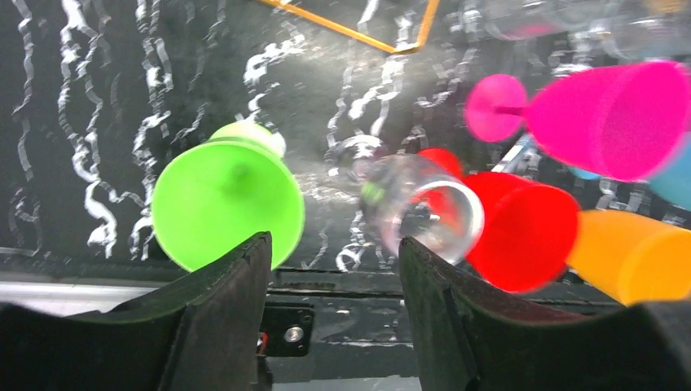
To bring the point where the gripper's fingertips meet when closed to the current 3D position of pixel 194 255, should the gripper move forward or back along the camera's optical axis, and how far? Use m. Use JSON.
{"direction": "forward", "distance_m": 0.060}

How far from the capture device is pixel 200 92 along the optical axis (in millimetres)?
327

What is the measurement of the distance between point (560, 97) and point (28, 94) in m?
0.436

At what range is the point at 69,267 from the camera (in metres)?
0.351

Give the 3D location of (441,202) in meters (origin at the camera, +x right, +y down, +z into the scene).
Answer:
(0.066, 0.002, 0.229)

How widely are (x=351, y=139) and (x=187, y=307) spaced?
12.30 inches

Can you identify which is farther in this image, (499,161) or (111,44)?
(499,161)

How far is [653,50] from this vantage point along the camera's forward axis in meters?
0.415

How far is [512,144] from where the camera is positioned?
0.412 meters

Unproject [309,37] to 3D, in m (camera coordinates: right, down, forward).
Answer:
(-0.028, -0.153, 0.333)

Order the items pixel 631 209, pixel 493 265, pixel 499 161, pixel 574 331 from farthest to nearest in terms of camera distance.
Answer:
1. pixel 631 209
2. pixel 499 161
3. pixel 493 265
4. pixel 574 331

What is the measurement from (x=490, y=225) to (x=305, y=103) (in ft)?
0.682

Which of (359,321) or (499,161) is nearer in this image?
(499,161)

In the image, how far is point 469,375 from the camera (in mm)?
71

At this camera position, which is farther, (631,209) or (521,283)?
(631,209)

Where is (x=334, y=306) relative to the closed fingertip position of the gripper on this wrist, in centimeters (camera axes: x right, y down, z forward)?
(-0.3, 11.4, 28.2)

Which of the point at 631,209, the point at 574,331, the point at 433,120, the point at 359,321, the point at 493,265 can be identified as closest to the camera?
the point at 574,331

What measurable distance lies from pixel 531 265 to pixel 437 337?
211 mm

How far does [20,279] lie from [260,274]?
0.360 m

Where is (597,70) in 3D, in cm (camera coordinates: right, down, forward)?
(18.5, -9.2, 24.8)

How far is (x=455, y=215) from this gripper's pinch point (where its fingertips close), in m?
0.110

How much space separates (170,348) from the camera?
6.3 centimetres

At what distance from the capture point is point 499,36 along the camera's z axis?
1.094ft

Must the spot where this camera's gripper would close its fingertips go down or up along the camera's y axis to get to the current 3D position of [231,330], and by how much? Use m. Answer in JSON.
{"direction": "down", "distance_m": 0.019}

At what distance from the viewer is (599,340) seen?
4.0cm

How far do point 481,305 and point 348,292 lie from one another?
36.9cm

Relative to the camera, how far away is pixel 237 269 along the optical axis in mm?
103
